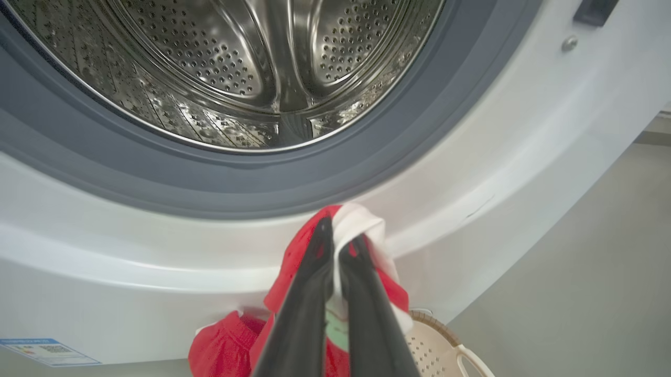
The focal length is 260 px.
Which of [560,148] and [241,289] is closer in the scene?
[560,148]

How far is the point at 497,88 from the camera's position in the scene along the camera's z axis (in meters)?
0.157

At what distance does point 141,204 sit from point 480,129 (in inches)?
9.66

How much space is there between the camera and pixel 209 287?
24.4cm

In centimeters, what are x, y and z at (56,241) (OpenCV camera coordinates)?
(-21.2, 4.4, 18.4)

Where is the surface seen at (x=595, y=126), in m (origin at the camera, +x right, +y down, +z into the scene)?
(0.175, -0.038, 0.164)

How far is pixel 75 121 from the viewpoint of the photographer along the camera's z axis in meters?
0.173

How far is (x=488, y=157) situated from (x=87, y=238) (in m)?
0.314

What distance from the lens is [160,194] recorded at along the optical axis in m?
0.188

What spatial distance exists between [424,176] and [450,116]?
0.055 meters

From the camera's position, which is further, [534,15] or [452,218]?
[452,218]

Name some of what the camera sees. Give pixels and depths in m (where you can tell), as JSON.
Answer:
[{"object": "clothes", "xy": [362, 222]}, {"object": "washing machine", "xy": [471, 173], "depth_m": 0.204}]

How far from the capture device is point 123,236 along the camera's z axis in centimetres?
19.5

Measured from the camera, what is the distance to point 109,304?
0.746ft

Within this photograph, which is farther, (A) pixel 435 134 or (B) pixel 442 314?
(B) pixel 442 314

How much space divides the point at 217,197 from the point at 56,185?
9.7 centimetres

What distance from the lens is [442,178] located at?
0.674 ft

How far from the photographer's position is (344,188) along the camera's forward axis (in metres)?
0.194
